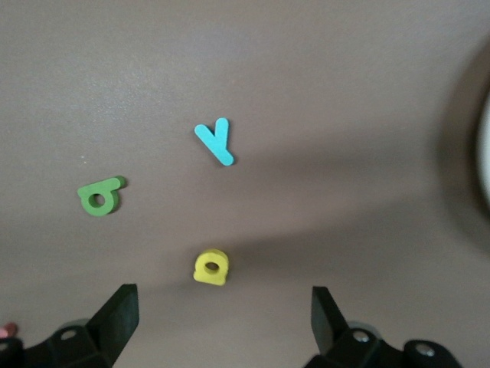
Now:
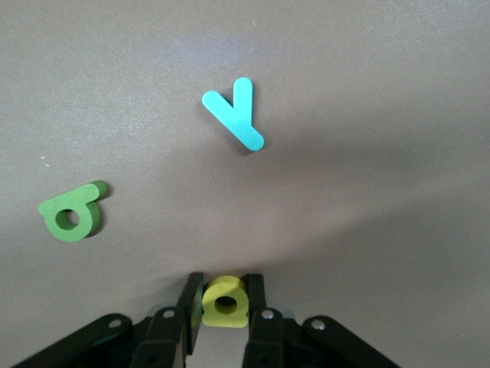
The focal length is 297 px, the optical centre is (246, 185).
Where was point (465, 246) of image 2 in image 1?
[364, 241]
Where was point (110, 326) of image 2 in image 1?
on the gripper
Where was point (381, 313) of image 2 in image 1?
[306, 281]
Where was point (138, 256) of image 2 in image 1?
[142, 229]
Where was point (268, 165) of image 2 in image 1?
[235, 176]
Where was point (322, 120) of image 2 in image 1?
[274, 149]
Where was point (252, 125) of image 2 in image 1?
[226, 148]
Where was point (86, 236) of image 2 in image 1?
[108, 213]
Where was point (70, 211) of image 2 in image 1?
[98, 195]
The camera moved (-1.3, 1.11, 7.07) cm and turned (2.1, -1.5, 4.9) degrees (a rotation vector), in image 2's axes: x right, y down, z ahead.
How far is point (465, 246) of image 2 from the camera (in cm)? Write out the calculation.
In image 1: (364, 241)
Lens distortion: small
Corrected for the turn = (364, 241) rotated by (-2.1, 1.5, -4.9) degrees = (379, 242)
Disparity in x = 379 − 465 = -86 px
Pixels from centre = 379 − 246 = 133 px
Depth = (focal length × move right − pixels from centre × move ahead) ÷ disparity = (297 × (-1.3) − 133 × 7.07) ÷ (-86) = (-386.1 − 940.31) ÷ (-86) = -1326.41 ÷ (-86) = 15.4 cm
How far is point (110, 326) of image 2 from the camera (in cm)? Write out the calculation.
In image 1: it moves with the camera, so can't triangulate
Depth by eye ≈ 10.8 cm
